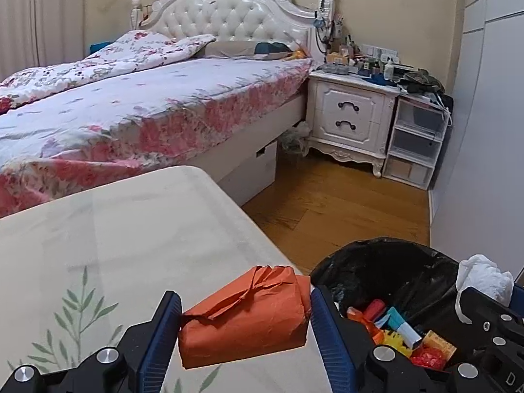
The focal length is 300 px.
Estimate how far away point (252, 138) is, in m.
1.26
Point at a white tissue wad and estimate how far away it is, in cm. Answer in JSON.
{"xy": [477, 272], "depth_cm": 14.3}
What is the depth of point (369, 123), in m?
1.57
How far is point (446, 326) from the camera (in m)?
0.30
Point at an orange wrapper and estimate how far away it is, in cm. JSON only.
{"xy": [258, 314], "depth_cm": 10.6}
